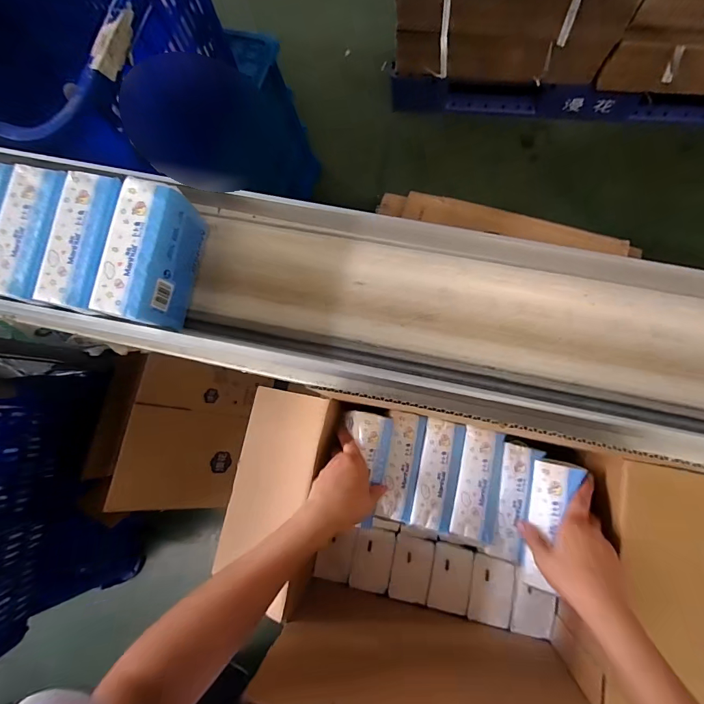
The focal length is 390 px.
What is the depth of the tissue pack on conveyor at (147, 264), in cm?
42.4
